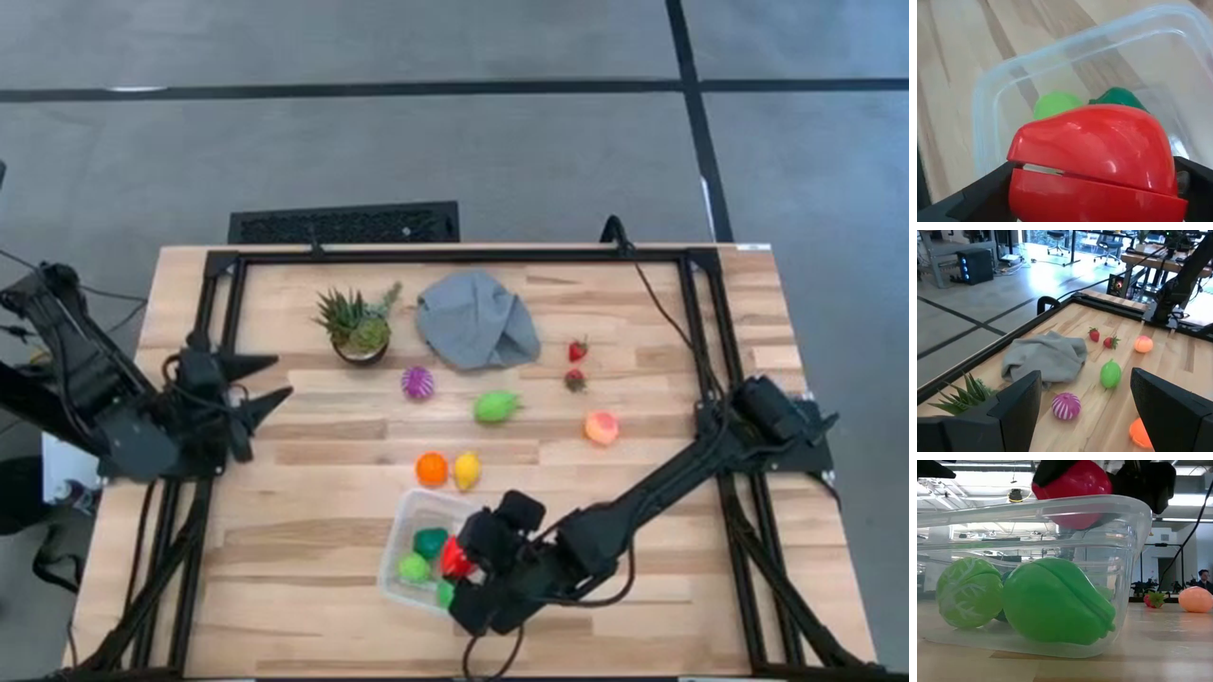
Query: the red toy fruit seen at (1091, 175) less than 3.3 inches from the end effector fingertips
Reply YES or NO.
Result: YES
